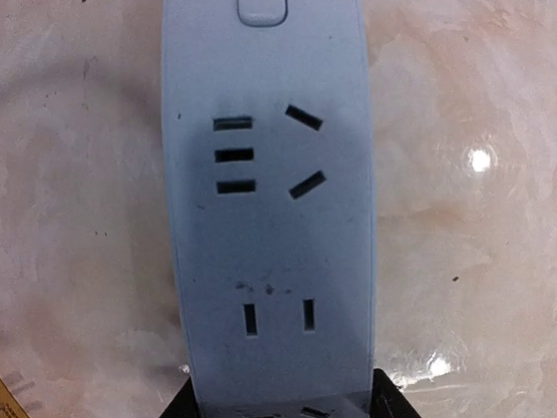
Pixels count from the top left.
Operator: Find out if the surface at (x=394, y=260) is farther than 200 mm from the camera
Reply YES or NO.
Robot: NO.
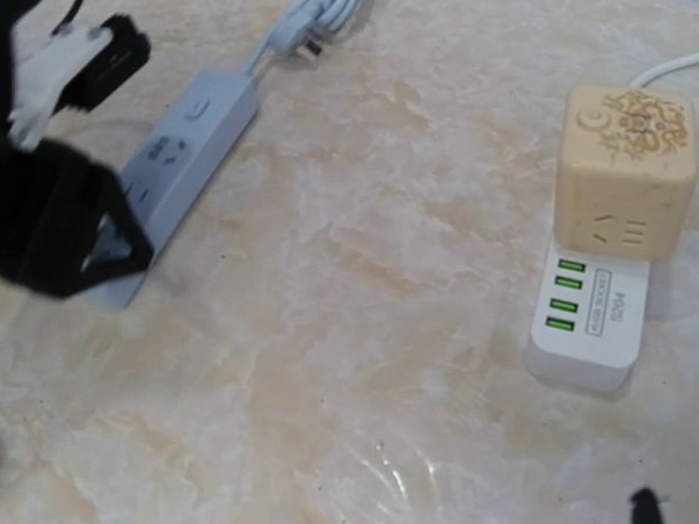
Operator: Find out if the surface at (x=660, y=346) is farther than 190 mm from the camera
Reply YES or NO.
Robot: YES.
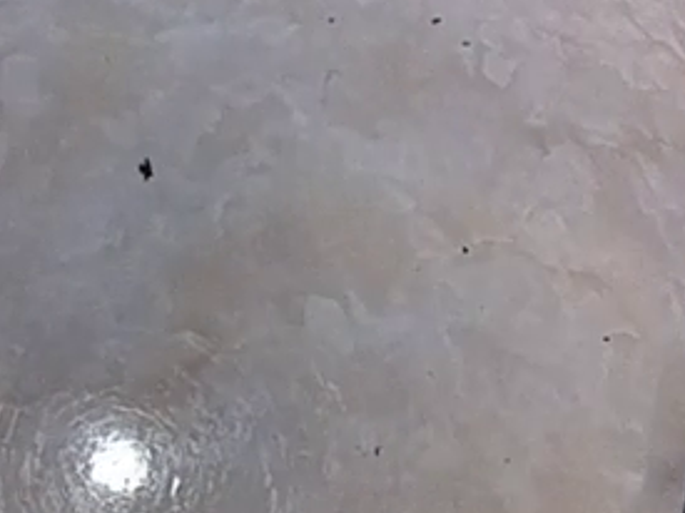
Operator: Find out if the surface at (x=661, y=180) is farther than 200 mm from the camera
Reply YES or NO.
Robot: YES.
